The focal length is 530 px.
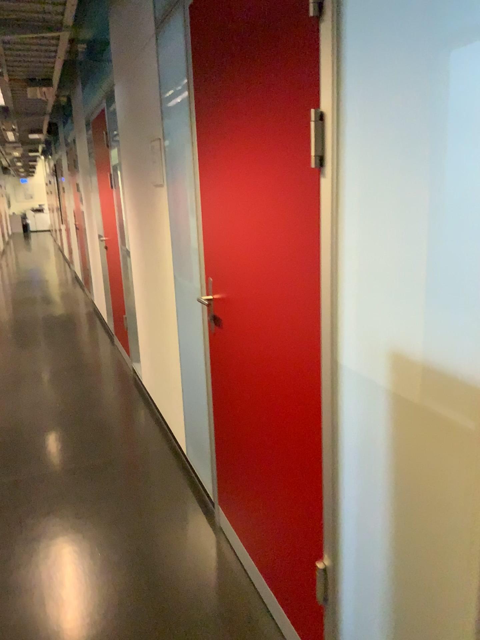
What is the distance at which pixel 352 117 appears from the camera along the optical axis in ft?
3.48

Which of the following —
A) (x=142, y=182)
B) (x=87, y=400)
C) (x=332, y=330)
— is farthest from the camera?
(x=87, y=400)

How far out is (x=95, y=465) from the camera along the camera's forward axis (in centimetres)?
293

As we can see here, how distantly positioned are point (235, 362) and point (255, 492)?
1.51 feet

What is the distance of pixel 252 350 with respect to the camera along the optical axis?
1.71 m

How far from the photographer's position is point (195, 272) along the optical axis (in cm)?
236

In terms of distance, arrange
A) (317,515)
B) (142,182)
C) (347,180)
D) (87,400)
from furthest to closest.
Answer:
(87,400) > (142,182) > (317,515) > (347,180)

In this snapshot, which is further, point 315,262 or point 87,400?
point 87,400

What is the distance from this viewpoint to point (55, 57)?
340 centimetres

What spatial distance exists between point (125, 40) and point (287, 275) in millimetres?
2220

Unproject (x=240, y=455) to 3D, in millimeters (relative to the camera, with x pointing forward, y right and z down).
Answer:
(1973, 4, 527)

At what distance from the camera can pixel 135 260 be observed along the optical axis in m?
3.47

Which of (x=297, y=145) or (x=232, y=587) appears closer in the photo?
(x=297, y=145)

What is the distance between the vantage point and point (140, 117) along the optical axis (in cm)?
305

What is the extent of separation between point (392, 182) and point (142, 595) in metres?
1.75

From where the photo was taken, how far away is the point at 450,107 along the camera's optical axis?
0.81 m

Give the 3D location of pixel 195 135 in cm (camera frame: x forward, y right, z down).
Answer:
(204, -17, -68)

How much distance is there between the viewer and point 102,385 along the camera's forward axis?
13.6 feet

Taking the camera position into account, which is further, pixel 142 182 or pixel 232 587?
pixel 142 182

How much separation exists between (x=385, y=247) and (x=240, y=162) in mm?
758

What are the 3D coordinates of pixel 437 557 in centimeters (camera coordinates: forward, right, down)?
(97, 36, 44)

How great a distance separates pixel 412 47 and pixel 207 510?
2101 millimetres

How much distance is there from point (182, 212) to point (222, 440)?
39.3 inches
